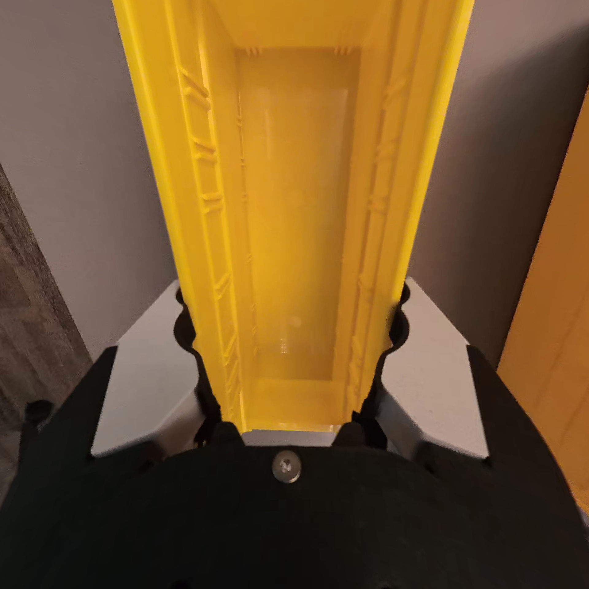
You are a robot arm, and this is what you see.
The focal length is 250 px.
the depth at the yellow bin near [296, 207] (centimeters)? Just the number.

18.3

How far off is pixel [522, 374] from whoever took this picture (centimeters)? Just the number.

21.2

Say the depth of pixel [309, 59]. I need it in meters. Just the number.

0.146

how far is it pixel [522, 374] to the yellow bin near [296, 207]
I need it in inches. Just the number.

9.4

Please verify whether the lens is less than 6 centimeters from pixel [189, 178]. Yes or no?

No

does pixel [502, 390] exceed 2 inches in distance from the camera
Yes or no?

Yes

